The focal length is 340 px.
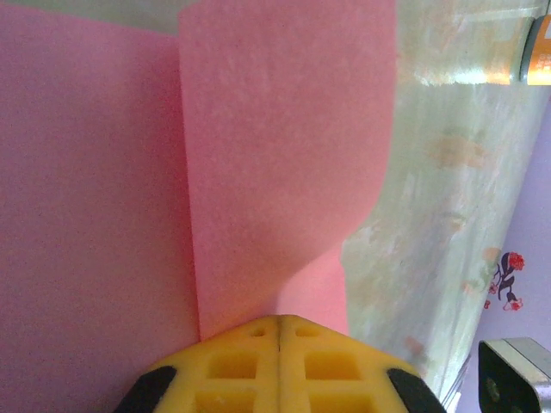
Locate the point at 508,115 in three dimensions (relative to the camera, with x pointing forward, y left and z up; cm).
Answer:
(29.1, -20.2, 7.9)

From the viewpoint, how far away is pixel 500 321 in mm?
599

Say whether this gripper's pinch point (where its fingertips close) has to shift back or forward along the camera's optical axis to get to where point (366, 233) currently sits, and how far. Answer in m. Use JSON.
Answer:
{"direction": "forward", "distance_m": 0.033}

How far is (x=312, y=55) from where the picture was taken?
0.254 ft

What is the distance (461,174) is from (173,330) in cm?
21.0

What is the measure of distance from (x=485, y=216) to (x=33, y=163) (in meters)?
0.383

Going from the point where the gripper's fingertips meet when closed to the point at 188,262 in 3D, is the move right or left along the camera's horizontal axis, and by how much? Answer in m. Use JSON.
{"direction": "left", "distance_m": 0.018}

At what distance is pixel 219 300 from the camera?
7.5cm

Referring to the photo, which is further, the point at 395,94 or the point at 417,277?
the point at 417,277

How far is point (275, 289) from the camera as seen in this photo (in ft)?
0.294

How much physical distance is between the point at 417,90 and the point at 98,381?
13.5cm

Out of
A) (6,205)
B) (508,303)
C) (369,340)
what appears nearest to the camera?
(6,205)

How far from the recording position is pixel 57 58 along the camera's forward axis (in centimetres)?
4.3

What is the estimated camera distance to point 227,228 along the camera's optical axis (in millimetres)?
71

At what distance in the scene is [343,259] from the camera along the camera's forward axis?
0.392ft

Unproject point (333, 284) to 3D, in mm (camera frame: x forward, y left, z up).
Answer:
(114, -20, -26)

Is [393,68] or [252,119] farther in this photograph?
[393,68]

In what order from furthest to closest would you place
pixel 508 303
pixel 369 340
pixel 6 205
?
pixel 508 303 → pixel 369 340 → pixel 6 205

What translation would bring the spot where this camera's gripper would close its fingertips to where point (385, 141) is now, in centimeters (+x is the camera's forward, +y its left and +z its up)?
(2.2, -3.7, 5.2)

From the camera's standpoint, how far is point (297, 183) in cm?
8.5

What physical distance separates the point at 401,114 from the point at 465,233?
0.647 feet

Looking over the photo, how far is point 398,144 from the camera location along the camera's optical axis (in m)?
0.130

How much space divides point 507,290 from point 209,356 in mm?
685

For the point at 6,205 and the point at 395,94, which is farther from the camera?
the point at 395,94

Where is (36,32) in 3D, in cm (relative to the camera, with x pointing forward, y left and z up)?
(4.1, 2.9, 2.1)

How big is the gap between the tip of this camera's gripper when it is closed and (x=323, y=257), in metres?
0.021

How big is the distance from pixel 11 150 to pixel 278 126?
0.048 m
